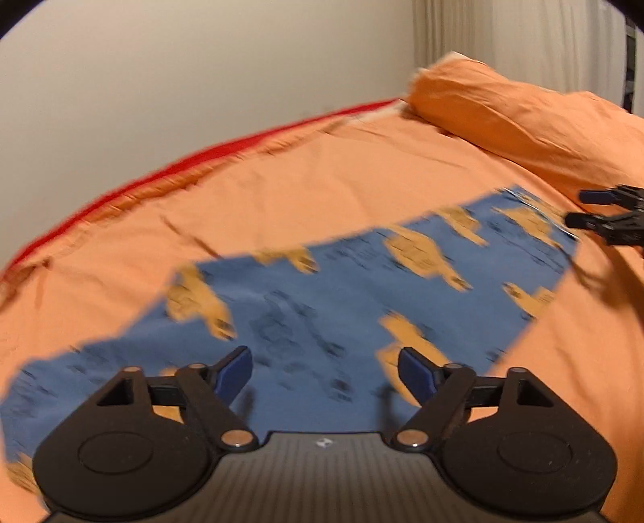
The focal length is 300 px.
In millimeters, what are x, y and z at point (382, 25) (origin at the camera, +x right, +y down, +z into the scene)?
(379, -1764, 1488)

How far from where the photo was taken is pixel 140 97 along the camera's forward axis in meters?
0.917

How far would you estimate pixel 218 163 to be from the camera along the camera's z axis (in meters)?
0.445

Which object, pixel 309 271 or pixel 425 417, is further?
pixel 309 271

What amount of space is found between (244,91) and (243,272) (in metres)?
1.408

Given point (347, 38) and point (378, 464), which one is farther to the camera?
point (347, 38)

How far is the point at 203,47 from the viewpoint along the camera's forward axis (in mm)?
965

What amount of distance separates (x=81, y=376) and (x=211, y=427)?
217mm

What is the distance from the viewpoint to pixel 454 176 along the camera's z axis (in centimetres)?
39.6

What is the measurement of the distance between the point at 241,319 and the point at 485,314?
19.8 centimetres

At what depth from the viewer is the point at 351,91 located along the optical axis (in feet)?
5.522

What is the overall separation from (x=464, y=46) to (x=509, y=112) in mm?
1938

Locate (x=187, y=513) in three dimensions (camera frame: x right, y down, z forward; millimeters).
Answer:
(-25, 41, 36)

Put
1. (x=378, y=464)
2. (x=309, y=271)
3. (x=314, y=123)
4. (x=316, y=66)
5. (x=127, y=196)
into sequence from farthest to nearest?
(x=316, y=66) → (x=314, y=123) → (x=127, y=196) → (x=309, y=271) → (x=378, y=464)

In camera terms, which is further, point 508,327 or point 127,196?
point 127,196

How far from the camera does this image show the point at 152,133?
1.053 meters

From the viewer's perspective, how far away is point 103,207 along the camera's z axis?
1.257ft

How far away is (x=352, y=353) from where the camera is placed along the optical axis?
204mm

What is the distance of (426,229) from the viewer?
0.992ft

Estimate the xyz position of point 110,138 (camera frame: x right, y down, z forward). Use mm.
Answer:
(-930, -606, 925)

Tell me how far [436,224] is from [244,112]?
4.558 ft

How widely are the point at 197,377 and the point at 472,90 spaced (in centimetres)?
60.6

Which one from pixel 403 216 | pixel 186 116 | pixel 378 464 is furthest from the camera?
pixel 186 116
